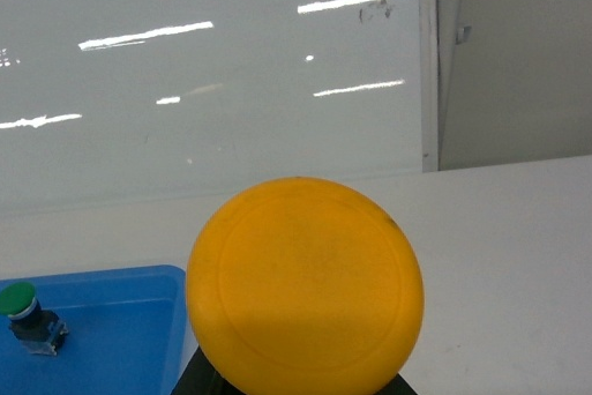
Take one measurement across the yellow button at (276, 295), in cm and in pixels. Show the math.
True size ≈ 3.6 cm
Endpoints: (187, 295), (421, 295)
Size in pixels = 421 - 187 = 234 px
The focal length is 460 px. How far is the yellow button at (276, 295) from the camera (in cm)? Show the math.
Distance from the camera = focal length × true size / size in pixels = 460 × 3.6 / 234 = 7.1 cm
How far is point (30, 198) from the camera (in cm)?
67.4
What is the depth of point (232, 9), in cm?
56.0
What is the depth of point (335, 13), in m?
0.552
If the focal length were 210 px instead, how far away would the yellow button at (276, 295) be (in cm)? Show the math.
Distance from the camera = focal length × true size / size in pixels = 210 × 3.6 / 234 = 3.2 cm
